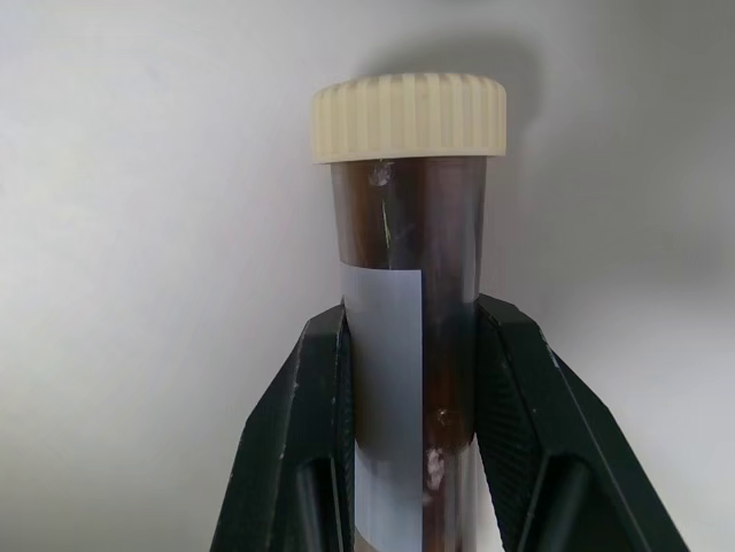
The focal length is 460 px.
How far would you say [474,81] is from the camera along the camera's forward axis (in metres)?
0.068

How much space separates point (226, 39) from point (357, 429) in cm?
7.9

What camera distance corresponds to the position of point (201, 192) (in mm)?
98

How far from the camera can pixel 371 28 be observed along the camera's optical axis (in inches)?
3.43

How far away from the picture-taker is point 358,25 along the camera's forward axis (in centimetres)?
8.7

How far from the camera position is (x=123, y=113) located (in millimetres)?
94

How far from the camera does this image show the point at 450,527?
0.085 metres

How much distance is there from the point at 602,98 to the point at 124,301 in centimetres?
11.2

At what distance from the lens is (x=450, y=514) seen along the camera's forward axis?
84mm

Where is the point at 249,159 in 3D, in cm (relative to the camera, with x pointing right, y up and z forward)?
(-2.3, 2.4, 9.5)

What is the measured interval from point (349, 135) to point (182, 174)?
4.6 cm

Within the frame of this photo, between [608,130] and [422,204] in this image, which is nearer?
[422,204]

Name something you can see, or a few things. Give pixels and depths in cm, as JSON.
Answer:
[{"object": "cream cap", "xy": [409, 120], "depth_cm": 6.6}]

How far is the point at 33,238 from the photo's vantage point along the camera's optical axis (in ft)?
0.337

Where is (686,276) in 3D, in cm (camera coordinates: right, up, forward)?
(7.1, -0.1, 9.8)

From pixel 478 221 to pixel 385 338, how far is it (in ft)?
0.081

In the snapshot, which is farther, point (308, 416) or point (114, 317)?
point (114, 317)
